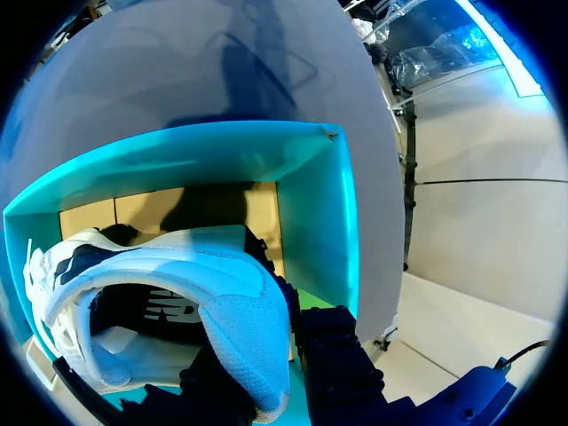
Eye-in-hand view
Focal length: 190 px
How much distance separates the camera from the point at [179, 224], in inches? 7.7
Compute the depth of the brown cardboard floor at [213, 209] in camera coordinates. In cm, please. 20.6
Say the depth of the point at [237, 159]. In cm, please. 12.4
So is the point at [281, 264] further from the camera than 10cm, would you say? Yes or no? yes
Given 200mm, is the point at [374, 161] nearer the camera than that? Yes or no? no
